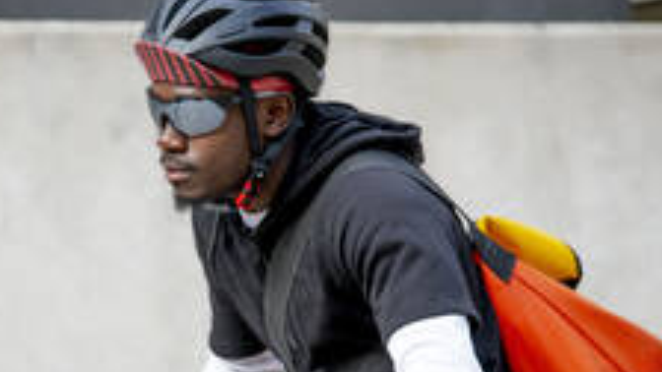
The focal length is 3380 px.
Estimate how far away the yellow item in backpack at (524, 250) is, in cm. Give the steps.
Edge pixels: (478, 218), (583, 275)
Real size ~ 20.4 cm
Size in the image = sqrt((583 - 478)**2 + (275 - 218)**2) = 119 px
Depth = focal length * real size / size in the image = 3380 * 20.4 / 119 = 579.4 cm
